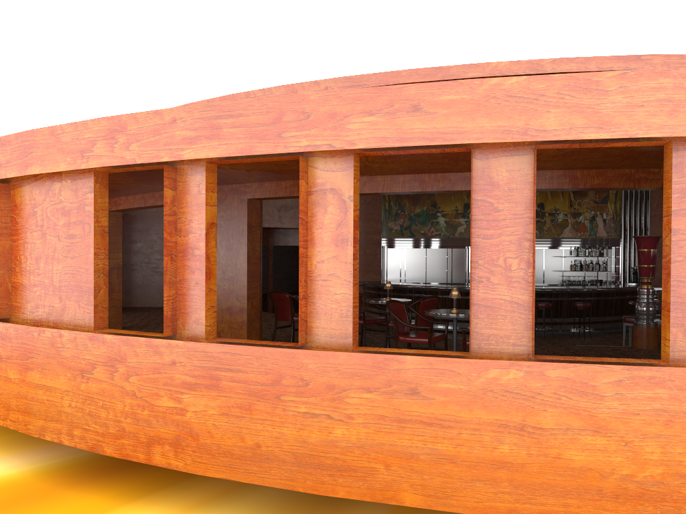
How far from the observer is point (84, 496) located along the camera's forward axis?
5.40 metres

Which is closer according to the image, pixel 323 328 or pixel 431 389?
pixel 431 389

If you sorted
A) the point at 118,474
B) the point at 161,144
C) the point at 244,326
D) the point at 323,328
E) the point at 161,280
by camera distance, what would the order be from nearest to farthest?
the point at 323,328, the point at 161,144, the point at 118,474, the point at 244,326, the point at 161,280

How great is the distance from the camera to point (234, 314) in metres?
7.93

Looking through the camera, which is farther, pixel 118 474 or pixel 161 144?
pixel 118 474

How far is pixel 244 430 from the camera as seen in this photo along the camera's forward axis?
4596 mm

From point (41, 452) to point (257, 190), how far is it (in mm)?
3949

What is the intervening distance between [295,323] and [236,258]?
3789mm

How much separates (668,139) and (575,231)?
12.3 m

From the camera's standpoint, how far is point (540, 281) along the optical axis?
1598cm

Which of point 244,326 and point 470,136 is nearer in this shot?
point 470,136

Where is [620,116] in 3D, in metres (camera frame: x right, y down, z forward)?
(1.78, -0.95, 3.81)

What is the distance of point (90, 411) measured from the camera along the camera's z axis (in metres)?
5.30

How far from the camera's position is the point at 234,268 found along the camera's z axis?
7.93 m

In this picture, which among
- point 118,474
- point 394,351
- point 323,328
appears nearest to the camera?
point 394,351

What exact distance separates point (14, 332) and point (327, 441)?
3592 millimetres

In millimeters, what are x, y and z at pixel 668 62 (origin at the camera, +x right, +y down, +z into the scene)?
(3488, -2176, 6371)

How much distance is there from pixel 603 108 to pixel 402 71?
351 centimetres

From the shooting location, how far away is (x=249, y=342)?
468cm

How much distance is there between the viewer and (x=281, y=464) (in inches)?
176

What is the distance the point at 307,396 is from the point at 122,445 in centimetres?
187

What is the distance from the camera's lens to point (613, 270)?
51.7 feet

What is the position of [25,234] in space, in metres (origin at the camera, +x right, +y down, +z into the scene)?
(-3.31, -0.32, 6.20)
